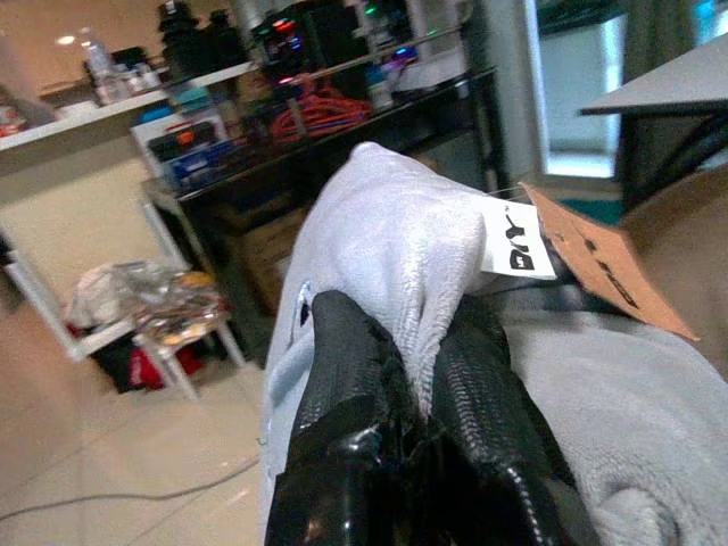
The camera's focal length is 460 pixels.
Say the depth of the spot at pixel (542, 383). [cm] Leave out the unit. 9.6
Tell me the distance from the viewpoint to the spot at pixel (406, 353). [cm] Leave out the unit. 7.2
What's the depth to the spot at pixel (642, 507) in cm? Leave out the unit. 6.5
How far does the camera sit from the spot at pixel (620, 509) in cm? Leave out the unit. 6.6
